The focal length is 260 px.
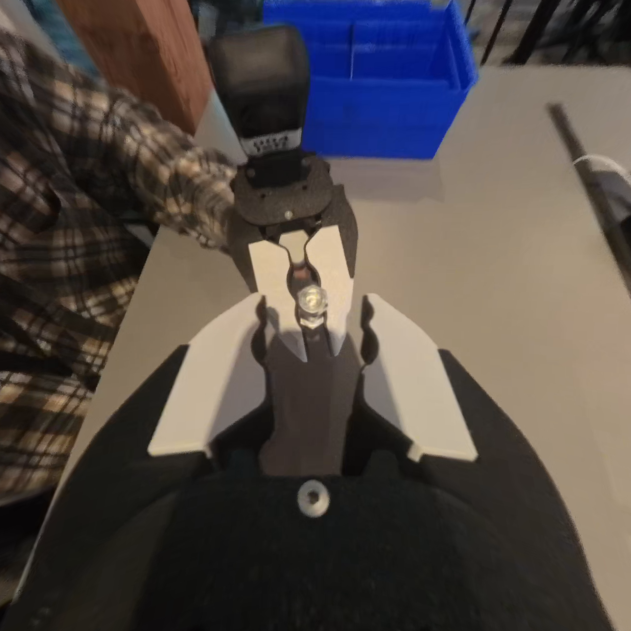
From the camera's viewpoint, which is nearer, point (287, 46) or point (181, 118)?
point (287, 46)

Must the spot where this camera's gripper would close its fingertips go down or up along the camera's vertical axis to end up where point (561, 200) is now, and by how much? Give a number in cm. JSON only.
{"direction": "up", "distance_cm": 14.8}

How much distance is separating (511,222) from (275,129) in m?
0.342

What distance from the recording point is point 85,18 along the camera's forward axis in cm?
48.6

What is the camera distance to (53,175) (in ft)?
0.916

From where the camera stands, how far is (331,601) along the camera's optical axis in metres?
0.038

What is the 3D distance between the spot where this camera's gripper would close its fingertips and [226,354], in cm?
6.7

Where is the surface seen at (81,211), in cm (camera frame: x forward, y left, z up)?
(30.5, 26.9, 12.0)

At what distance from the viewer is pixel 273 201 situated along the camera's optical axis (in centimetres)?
19.0

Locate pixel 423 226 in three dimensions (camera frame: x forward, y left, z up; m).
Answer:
(0.350, -0.142, 0.117)

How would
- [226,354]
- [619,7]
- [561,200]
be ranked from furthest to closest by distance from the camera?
[619,7] → [561,200] → [226,354]

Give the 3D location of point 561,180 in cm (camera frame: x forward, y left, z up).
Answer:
(37.6, -34.9, 19.2)

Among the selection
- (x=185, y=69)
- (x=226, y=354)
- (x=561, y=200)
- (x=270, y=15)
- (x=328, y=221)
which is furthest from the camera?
(x=185, y=69)

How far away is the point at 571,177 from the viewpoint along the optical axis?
1.237 ft

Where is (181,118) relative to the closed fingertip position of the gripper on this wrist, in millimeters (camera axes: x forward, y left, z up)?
(486, 319, 459)

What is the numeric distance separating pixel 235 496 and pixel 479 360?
296 mm

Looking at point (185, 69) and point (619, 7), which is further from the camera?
point (619, 7)

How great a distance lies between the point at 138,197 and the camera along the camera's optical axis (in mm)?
361

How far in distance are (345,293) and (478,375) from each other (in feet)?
0.610

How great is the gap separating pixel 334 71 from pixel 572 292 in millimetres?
499

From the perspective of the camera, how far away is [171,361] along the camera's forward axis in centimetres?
8.4

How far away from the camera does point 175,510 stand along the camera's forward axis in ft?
0.154

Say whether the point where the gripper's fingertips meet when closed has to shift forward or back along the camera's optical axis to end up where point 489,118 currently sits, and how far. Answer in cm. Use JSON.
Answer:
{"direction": "forward", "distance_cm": 29.1}

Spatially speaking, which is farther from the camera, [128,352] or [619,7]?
[619,7]

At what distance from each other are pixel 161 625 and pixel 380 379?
0.209ft

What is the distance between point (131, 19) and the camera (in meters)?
0.479

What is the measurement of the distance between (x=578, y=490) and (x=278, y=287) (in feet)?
1.011
